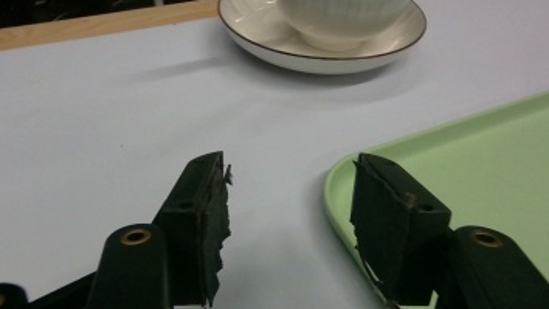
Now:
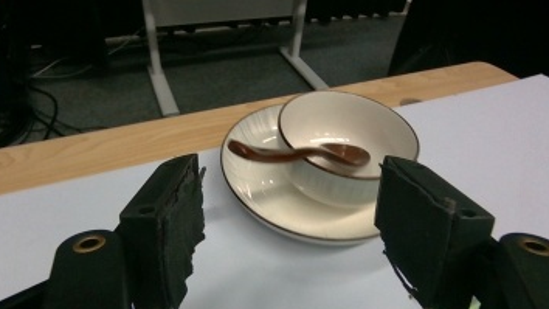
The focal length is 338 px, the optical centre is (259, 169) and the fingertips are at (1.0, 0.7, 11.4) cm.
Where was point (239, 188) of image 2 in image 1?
[242, 29]
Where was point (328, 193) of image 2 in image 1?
[323, 16]
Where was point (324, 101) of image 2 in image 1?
out of view
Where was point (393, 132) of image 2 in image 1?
out of view
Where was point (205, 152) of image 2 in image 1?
[204, 20]
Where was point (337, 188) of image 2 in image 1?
[333, 5]
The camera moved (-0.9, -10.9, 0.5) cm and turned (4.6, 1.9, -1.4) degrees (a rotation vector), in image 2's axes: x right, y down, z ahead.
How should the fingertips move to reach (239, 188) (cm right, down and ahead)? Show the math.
In image 1: (242, 29)
Lens distortion: small
Without the rotation = (242, 29) rotated by (-4.6, -1.9, 1.4) degrees = (234, 59)
Shift in y = 59 − 188 = -129 px
Pixels from centre = 59 − 169 = -110 px
Depth = (focal length × move down − pixels from centre × move ahead) ÷ shift = (338 × (-10.9) − (-110) × 0.5) ÷ (-129) = (-3684.2 − (-55)) ÷ (-129) = -3629.2 ÷ (-129) = 28.1 cm
Right of the camera = (x − centre x) × depth ÷ focal length = (239 − 259) × 28.1 ÷ 338 = -1.7 cm
Down from the camera = (y − centre y) × depth ÷ focal length = (188 − 169) × 28.1 ÷ 338 = 1.6 cm
From the fingertips = (right, down, depth) − fingertips = (-1.7, 1.6, 28.1) − (1.0, 0.7, 11.4) = (-2.7, 0.9, 16.7) cm
Is that point where the fingertips would close? no
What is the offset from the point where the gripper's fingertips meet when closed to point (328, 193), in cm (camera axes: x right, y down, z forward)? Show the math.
In image 1: (323, 16)
Lens distortion: small
Without the rotation = (323, 16) rotated by (-4.6, -1.9, 1.4) degrees = (313, 50)
Shift in y = 50 − 193 = -143 px
Pixels from centre = 50 − 169 = -119 px
Depth = (focal length × move down − pixels from centre × move ahead) ÷ shift = (338 × (-10.9) − (-119) × 0.5) ÷ (-143) = (-3684.2 − (-59.5)) ÷ (-143) = -3624.7 ÷ (-143) = 25.3 cm
Right of the camera = (x − centre x) × depth ÷ focal length = (328 − 259) × 25.3 ÷ 338 = 5.2 cm
Down from the camera = (y − centre y) × depth ÷ focal length = (193 − 169) × 25.3 ÷ 338 = 1.8 cm
From the fingertips = (right, down, depth) − fingertips = (5.2, 1.8, 25.3) − (1.0, 0.7, 11.4) = (4.2, 1.1, 13.9) cm
Is that point where the fingertips would close? no
